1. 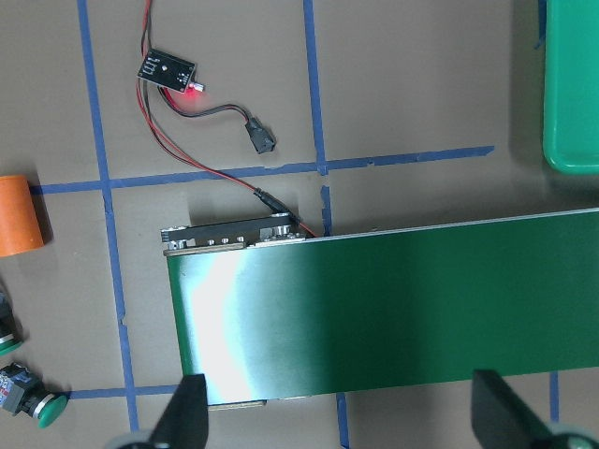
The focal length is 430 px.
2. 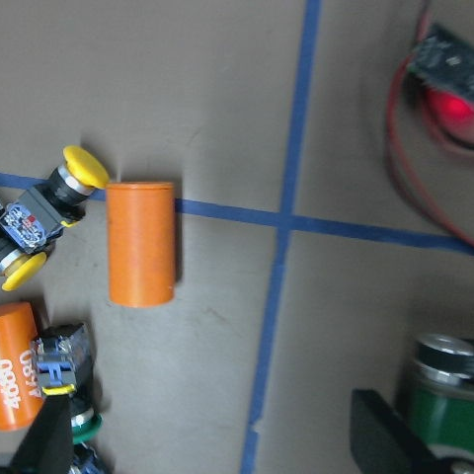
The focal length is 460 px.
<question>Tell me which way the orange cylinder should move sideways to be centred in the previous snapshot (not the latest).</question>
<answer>right</answer>
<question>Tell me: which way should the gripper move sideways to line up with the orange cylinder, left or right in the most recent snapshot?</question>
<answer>left</answer>
